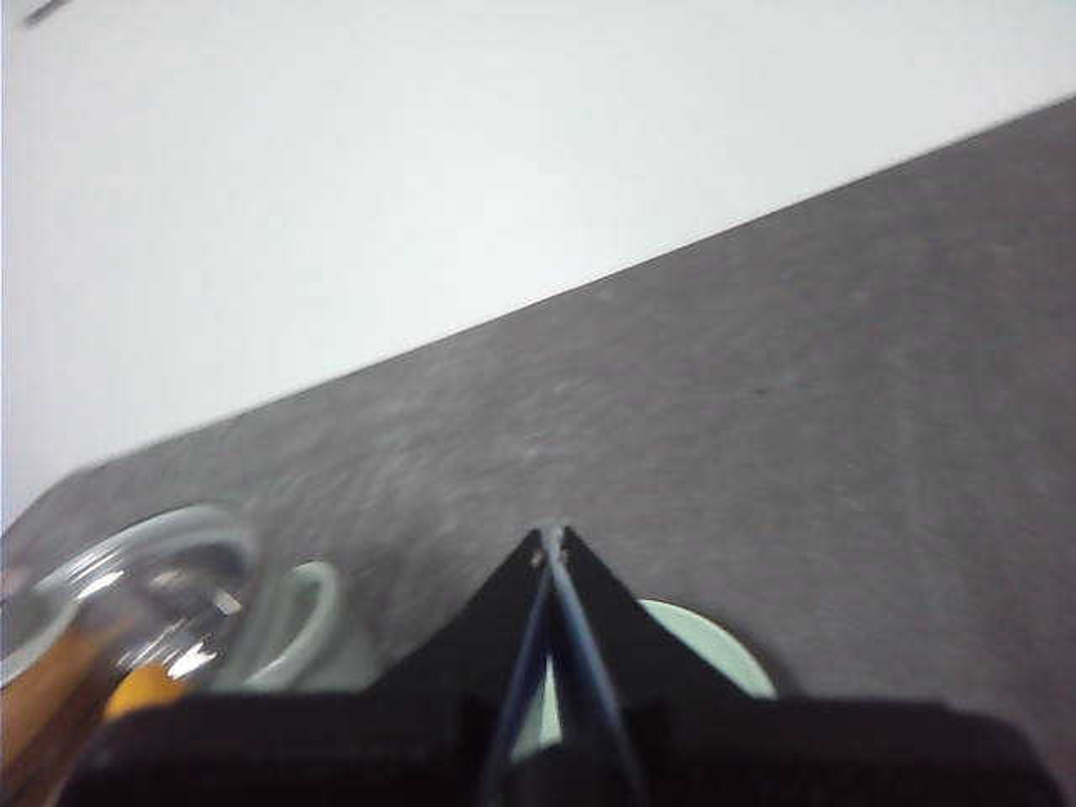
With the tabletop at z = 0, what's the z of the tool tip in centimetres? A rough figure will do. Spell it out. twenty-four centimetres
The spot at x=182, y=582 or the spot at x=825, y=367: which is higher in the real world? the spot at x=182, y=582
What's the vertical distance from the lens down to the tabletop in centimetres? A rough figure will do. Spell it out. thirty-three centimetres
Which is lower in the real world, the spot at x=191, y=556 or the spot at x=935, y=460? the spot at x=935, y=460
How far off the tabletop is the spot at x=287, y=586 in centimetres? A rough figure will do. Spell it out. twelve centimetres
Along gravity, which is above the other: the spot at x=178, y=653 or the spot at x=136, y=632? the spot at x=136, y=632
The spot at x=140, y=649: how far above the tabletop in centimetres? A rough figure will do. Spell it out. eight centimetres
